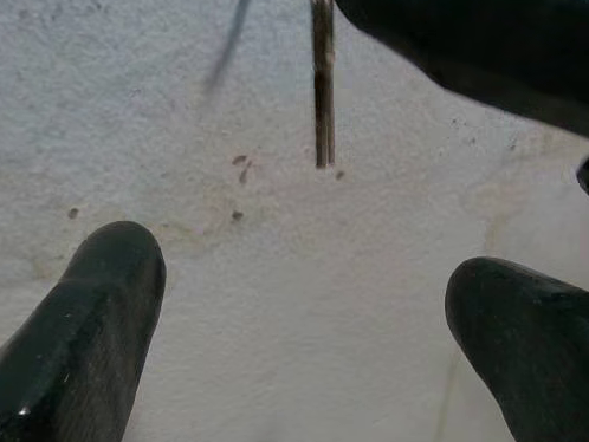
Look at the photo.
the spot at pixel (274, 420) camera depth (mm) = 301
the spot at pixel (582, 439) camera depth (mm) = 66
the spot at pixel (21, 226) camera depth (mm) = 176
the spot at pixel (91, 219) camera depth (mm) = 188
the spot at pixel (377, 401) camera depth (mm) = 345
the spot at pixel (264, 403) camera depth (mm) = 288
